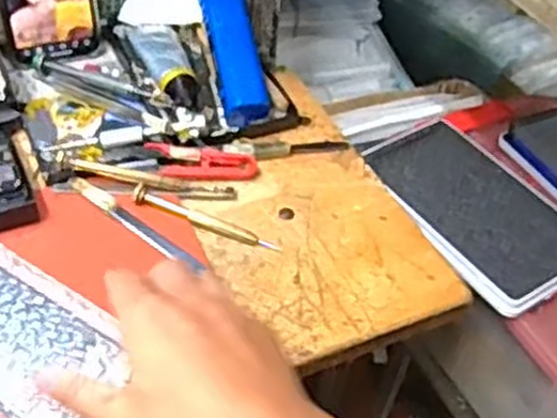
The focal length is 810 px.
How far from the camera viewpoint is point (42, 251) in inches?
20.69

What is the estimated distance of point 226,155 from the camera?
0.604 metres

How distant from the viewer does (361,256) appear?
559mm

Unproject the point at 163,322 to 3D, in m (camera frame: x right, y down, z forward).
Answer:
(-0.052, 0.052, 0.363)

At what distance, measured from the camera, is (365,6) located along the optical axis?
0.909 m

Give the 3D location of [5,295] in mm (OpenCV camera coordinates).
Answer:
(-168, 53, 490)

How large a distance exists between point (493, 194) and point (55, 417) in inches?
14.90

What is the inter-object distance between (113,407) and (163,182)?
24.1 cm

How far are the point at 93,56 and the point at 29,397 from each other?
1.112 feet

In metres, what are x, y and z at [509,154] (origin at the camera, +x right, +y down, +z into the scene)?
(0.191, -0.045, 0.675)

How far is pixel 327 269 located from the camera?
54.8 cm

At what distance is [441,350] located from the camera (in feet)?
2.310

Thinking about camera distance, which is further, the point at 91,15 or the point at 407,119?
the point at 407,119

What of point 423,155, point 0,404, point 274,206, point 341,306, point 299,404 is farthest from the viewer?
point 423,155

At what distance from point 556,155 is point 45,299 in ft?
1.402

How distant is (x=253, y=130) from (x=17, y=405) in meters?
0.284

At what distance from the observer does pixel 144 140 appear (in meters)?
0.597

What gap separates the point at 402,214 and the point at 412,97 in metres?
0.265

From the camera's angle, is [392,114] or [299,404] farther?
[392,114]

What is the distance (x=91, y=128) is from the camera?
61.8cm

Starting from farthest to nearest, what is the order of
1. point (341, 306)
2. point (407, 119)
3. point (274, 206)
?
point (407, 119), point (274, 206), point (341, 306)

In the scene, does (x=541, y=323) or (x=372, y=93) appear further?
(x=372, y=93)

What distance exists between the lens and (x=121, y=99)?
635mm
